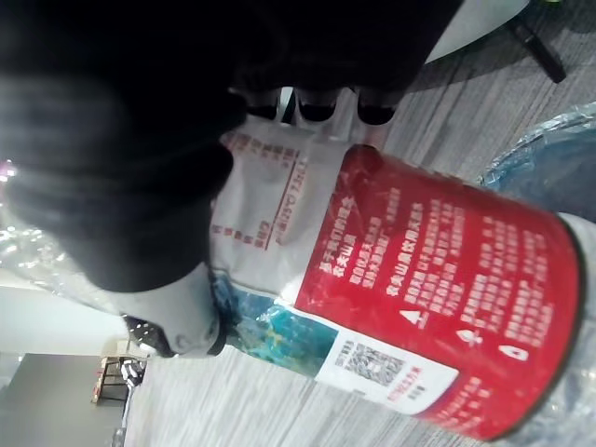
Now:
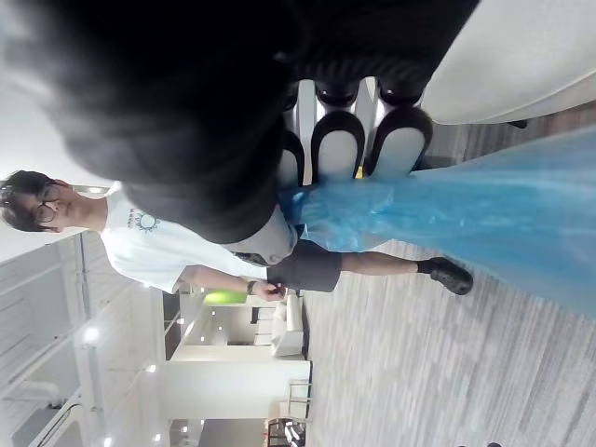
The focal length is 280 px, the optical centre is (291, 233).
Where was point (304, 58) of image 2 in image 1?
on the gripper
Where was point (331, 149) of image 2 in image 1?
moved
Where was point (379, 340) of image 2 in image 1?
hidden
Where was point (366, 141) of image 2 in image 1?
on the gripper
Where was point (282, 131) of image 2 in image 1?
on the gripper
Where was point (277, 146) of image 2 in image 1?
on the gripper
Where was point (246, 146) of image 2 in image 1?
on the gripper
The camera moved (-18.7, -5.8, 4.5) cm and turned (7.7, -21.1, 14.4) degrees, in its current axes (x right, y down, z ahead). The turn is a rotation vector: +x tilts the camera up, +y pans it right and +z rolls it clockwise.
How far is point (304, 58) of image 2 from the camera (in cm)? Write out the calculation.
Same point in image 1: it moves with the camera, so can't triangulate
Depth by eye: about 6.1 cm
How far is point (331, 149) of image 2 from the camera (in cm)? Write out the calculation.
Same point in image 1: it moved, so can't triangulate
Depth by eye: about 10.7 cm
